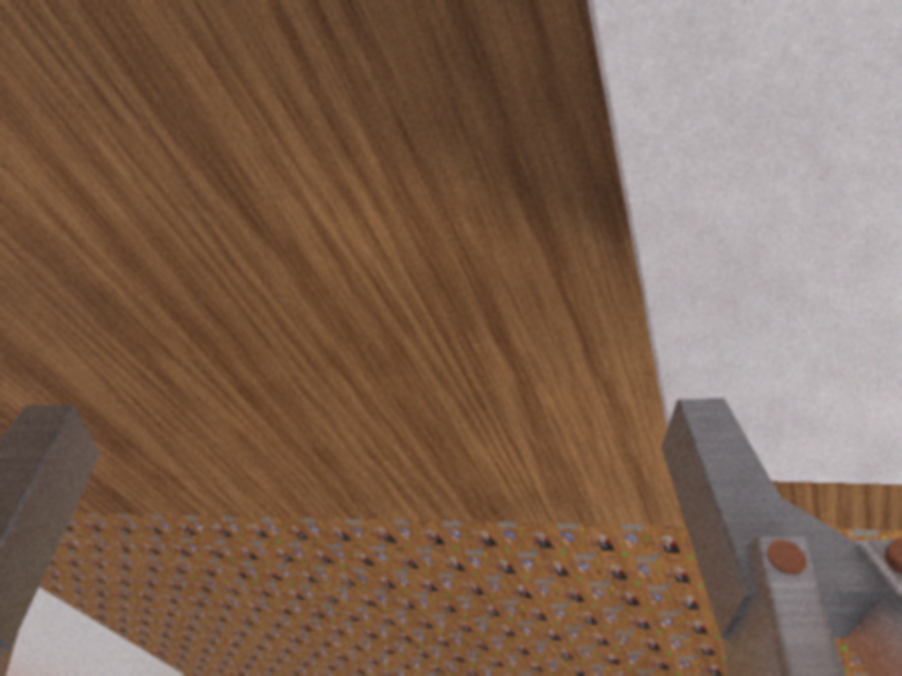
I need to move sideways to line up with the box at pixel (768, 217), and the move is 5.4 cm right.
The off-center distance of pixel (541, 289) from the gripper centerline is 4.1 cm right.
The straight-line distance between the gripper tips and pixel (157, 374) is 22.7 cm.
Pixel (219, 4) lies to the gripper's left.
